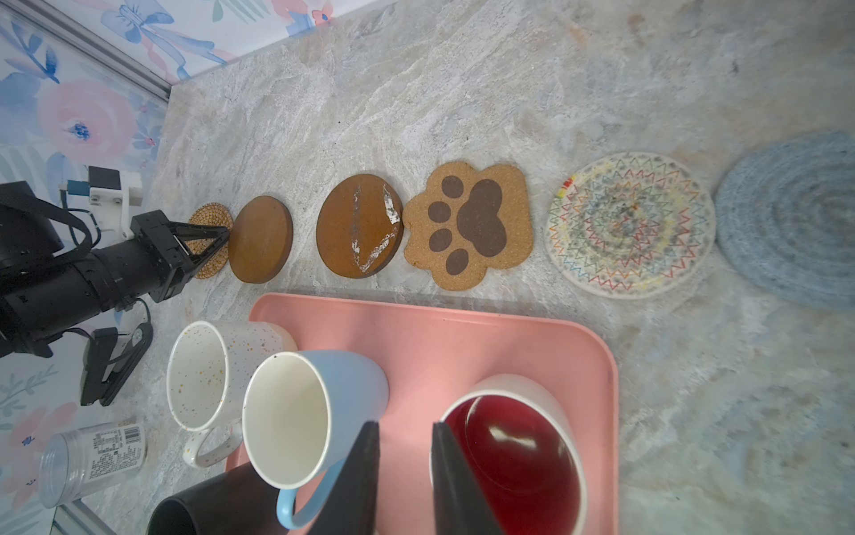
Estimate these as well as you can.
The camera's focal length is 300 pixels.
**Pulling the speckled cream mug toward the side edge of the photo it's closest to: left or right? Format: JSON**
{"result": "left"}

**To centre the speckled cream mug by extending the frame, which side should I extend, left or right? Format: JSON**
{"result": "left"}

